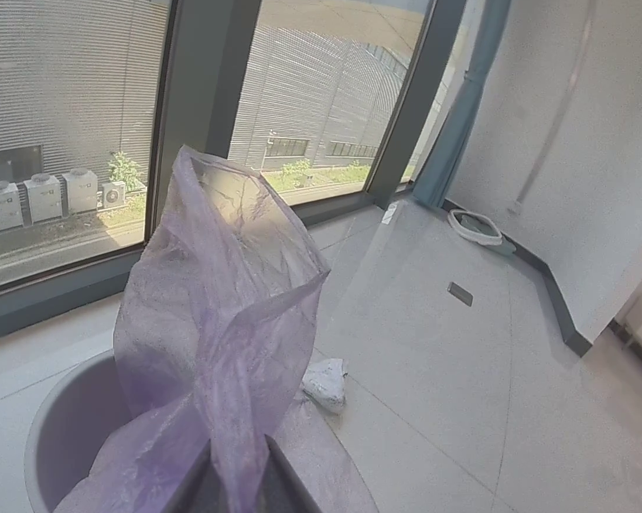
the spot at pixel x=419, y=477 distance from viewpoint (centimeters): 51.0
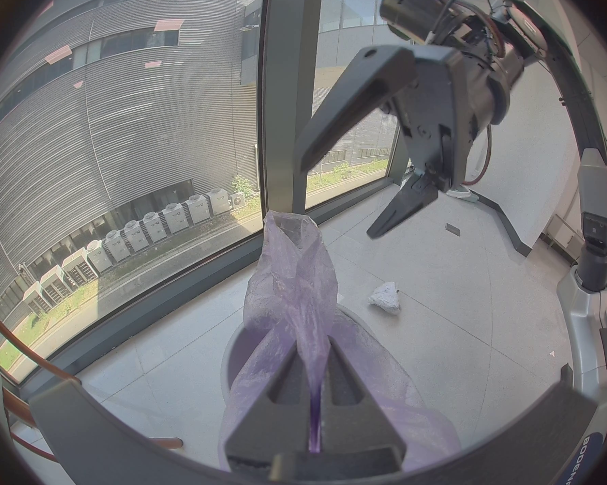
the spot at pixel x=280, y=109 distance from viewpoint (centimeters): 43.2
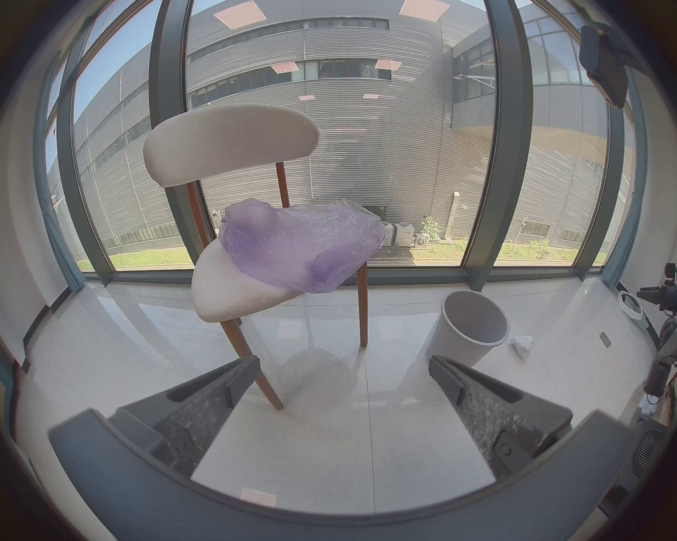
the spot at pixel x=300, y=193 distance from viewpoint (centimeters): 78.3
